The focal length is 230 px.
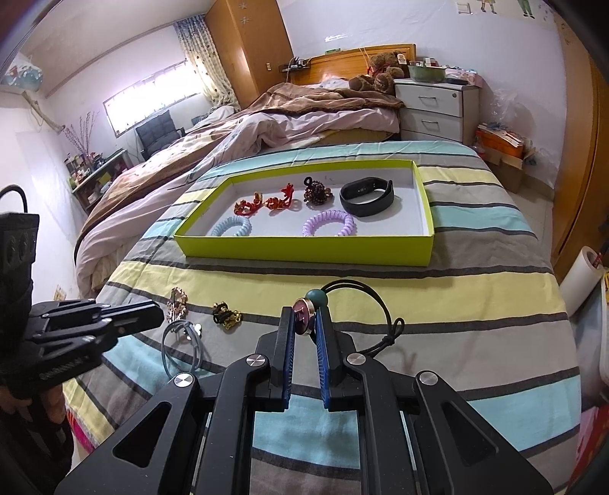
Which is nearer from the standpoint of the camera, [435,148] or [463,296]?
[463,296]

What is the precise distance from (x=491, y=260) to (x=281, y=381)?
20.3 cm

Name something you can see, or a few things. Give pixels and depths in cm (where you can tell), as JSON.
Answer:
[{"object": "wristband", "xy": [367, 198]}, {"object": "tray", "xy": [305, 251], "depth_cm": 20.6}, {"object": "striped cloth", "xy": [476, 305], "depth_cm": 14.1}, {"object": "loop tie", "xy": [183, 343]}]

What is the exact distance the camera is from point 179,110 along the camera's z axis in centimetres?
217.2

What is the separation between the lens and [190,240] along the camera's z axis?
0.804 feet

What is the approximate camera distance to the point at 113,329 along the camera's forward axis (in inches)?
4.53

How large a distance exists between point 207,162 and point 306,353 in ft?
2.436

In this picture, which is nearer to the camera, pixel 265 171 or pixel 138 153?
pixel 265 171

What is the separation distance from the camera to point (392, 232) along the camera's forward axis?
8.55 inches

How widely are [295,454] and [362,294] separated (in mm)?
128

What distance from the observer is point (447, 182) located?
259mm

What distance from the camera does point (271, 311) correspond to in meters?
0.190

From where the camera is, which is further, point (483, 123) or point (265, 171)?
point (483, 123)

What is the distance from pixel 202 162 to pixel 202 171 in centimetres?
7.5

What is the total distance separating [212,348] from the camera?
0.175 meters

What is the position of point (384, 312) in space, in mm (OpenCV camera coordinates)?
(61, 42, 163)

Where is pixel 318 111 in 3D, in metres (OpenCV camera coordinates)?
(0.075, -0.697, 0.978)

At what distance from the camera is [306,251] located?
204 millimetres
